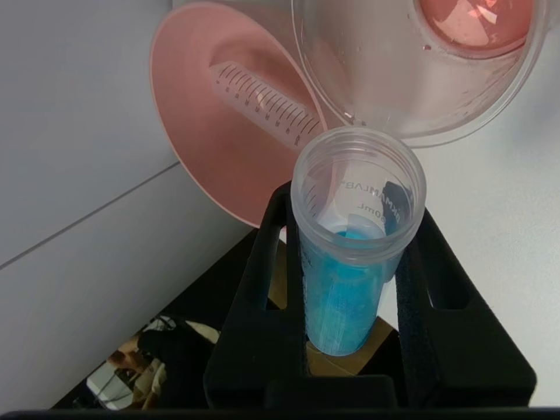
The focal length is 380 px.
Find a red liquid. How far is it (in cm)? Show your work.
Position in the image: (481, 27)
Edges: (431, 28), (528, 28)
Size in the image = 528 - 431 = 97 px
Physical size: about 4.8 cm
Depth = focal length * physical size / size in the image = 380 * 4.8 / 97 = 18.8 cm
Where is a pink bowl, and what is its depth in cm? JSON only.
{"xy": [237, 162], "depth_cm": 30.2}
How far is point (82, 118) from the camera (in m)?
0.303
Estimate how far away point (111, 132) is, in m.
0.339
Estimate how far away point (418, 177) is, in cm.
10.0
